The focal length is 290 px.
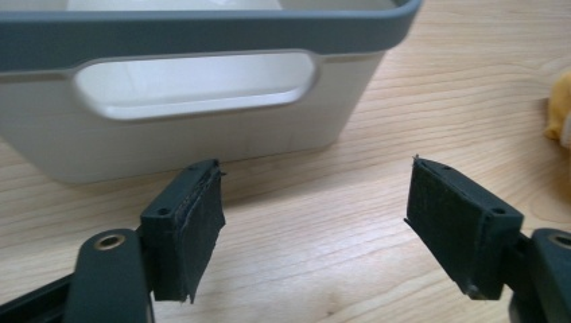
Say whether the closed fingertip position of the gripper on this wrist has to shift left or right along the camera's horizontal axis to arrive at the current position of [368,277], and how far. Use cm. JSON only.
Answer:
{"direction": "right", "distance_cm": 3.0}

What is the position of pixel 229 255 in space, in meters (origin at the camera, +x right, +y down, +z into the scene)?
(-0.026, 0.043, 0.136)

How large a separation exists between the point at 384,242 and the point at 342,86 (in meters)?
0.082

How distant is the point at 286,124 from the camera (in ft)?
0.482

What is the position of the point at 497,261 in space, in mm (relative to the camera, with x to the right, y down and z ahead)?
(50, 23, 68)

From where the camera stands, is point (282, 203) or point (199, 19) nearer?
point (199, 19)

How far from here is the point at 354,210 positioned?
0.160 m

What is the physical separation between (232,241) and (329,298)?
51mm

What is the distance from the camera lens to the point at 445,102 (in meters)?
0.231

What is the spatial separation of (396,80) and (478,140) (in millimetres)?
77

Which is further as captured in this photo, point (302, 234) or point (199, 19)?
point (302, 234)

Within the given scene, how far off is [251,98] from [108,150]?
0.067 metres

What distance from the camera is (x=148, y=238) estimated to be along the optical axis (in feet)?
0.219

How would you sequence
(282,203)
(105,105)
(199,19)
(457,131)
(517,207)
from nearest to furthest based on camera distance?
(199,19), (105,105), (282,203), (517,207), (457,131)

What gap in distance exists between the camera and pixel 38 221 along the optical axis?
0.436 ft

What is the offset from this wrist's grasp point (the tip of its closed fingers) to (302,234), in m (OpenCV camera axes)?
(-0.001, 0.029, 0.034)

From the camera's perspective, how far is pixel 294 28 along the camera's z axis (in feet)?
0.323

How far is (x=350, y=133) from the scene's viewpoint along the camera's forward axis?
0.195 metres

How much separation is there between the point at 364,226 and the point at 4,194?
17.7cm

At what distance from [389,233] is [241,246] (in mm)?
78

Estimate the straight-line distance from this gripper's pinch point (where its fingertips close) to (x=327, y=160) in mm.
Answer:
67

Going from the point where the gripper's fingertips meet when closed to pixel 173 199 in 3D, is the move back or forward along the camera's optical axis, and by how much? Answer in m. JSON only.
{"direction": "back", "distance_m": 0.041}

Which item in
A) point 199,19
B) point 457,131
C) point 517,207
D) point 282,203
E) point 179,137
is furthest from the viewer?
point 457,131

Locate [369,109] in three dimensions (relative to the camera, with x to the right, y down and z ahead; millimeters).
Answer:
(61, -38, 212)

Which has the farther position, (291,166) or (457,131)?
(457,131)

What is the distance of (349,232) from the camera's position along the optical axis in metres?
0.152

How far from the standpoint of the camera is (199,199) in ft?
0.263
